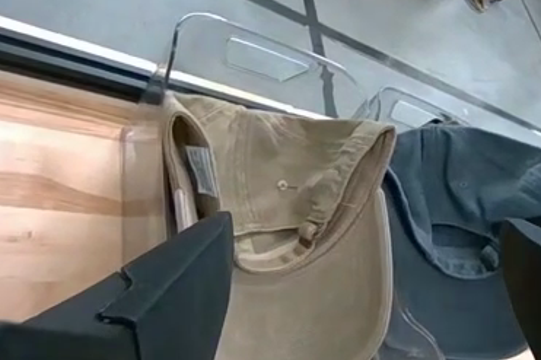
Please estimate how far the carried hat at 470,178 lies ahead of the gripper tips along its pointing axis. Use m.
~0.335 m.
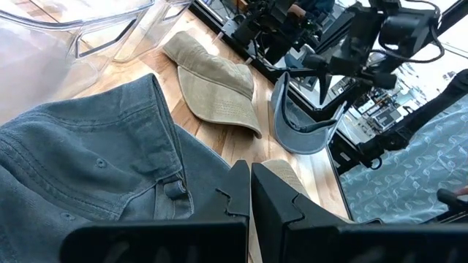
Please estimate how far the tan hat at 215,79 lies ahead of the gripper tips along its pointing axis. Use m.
~0.331 m.
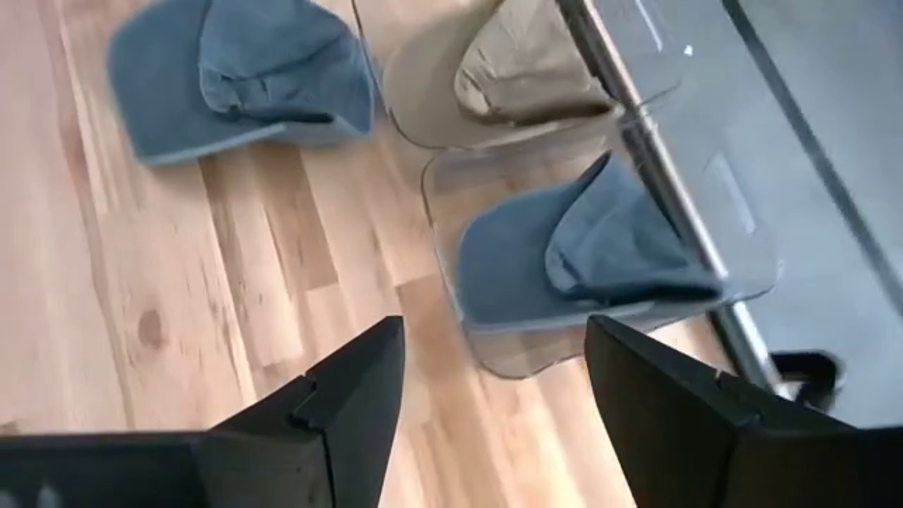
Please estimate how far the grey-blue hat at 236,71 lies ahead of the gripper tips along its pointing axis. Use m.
~0.364 m.
